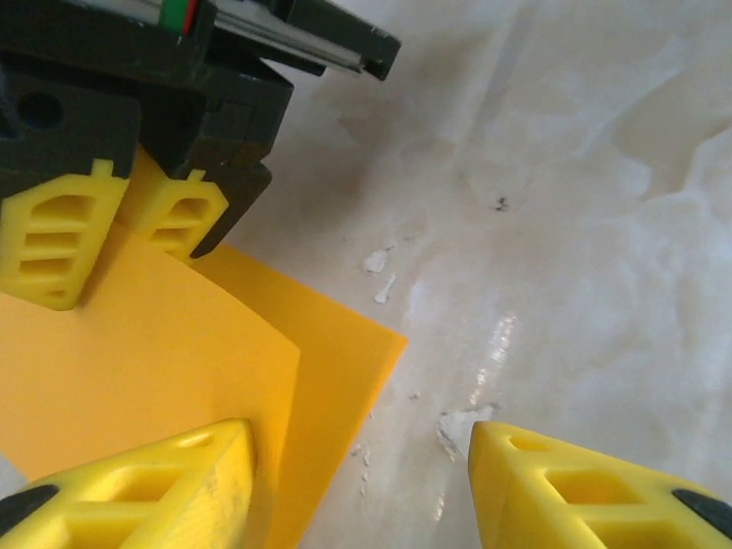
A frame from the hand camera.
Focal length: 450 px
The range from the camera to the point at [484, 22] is 6.7 inches.
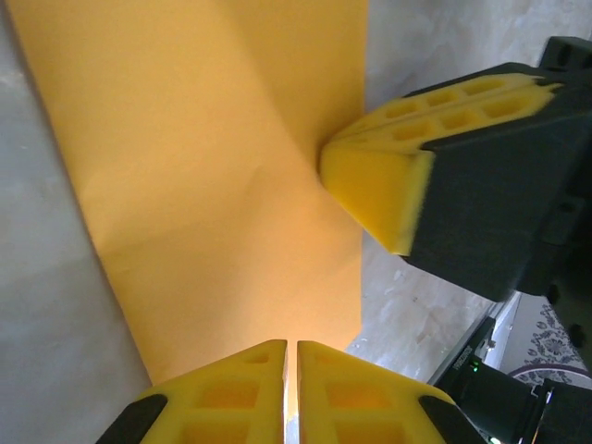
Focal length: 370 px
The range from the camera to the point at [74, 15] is 2.4 inches.
